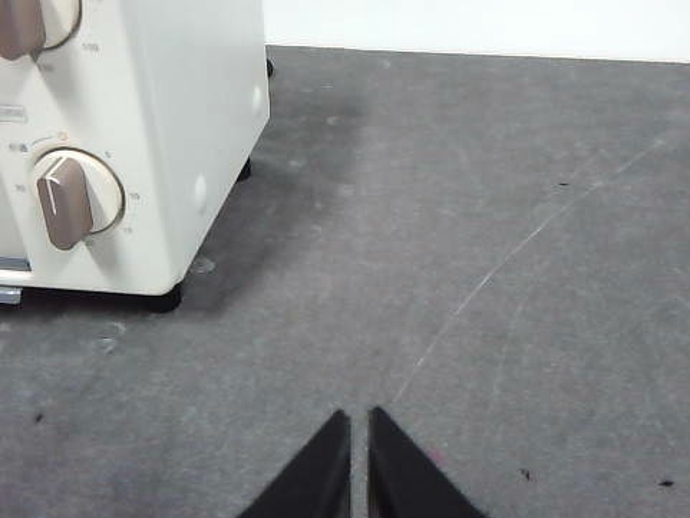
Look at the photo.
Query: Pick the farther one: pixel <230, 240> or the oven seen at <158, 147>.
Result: Pixel <230, 240> lies farther out.
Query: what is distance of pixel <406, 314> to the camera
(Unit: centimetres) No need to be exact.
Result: 32cm, roughly.
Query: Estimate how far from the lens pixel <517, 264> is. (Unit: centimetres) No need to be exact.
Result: Somewhere near 35cm.
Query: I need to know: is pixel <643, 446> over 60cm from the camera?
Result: Nope
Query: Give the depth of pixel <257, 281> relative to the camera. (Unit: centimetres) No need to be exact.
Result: That's 34cm.
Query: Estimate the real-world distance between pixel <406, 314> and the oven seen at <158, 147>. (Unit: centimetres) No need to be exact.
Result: Around 14cm.
